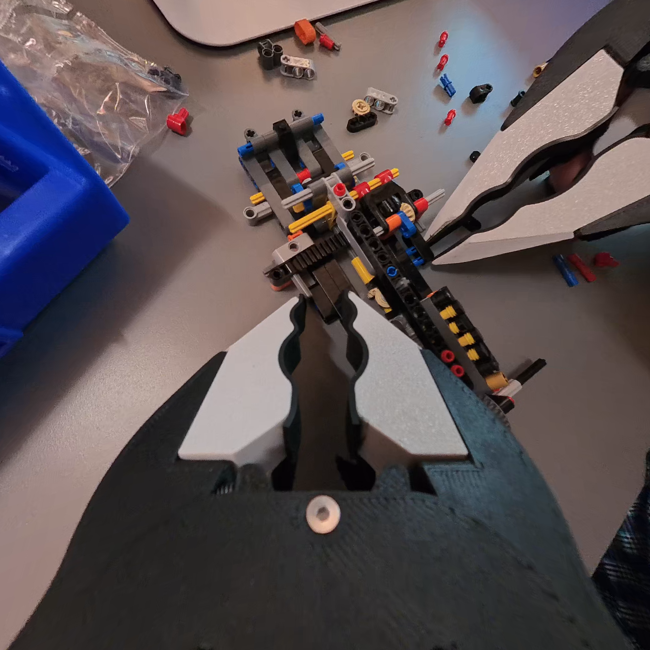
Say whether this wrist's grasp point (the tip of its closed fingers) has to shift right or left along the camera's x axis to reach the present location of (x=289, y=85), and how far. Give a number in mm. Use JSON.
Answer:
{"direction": "left", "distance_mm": 24}

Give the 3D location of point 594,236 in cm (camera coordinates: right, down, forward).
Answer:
(13.2, -4.3, 13.3)

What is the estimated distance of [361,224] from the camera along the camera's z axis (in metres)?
0.14

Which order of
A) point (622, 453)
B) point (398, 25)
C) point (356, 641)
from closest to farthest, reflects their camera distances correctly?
point (356, 641), point (622, 453), point (398, 25)

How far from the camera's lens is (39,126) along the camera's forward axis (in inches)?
3.30

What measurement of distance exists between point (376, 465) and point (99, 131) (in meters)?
0.21

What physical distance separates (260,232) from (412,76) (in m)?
0.18

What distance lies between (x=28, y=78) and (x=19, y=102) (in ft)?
0.41

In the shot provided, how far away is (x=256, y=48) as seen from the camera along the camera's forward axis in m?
0.19

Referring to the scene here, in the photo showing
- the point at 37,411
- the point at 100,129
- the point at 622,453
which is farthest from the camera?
the point at 622,453

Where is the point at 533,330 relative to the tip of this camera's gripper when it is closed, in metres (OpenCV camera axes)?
(0.138, 0.019, 0.029)

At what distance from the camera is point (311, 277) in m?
0.15

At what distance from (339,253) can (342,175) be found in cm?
4.2

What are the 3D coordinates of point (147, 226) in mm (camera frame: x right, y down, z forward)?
(-98, -54, 150)

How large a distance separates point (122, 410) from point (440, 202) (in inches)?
8.85

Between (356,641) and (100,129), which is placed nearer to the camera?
(356,641)

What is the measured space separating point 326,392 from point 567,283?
188mm

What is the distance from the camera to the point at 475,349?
13.7 centimetres

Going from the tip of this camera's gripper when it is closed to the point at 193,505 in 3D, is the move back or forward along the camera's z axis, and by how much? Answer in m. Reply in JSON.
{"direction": "back", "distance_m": 0.101}

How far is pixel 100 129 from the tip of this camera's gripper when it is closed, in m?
0.16

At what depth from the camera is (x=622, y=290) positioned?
201mm

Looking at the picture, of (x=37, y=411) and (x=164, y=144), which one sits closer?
(x=37, y=411)

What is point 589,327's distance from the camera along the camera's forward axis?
0.19 metres

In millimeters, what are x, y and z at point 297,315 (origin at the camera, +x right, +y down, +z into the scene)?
(-12, -4, 117)

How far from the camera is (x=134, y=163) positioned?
15.6 cm

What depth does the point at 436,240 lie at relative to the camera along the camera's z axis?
0.546 feet

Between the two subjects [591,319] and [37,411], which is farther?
[591,319]
